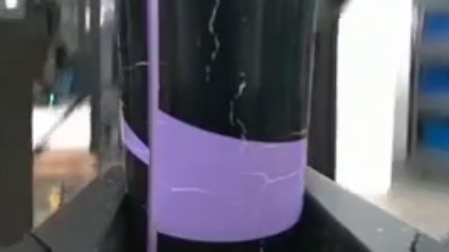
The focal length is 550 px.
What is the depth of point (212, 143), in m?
0.08
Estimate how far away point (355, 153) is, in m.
4.20
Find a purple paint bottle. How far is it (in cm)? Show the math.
Location: (212, 118)
Edge pixels: (121, 132), (306, 132)
Apparent size = 306 − 121 = 185 px
Real size ≈ 2.9 cm
Depth = focal length × real size / apparent size = 550 × 2.9 / 185 = 8.6 cm
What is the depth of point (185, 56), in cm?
7.7
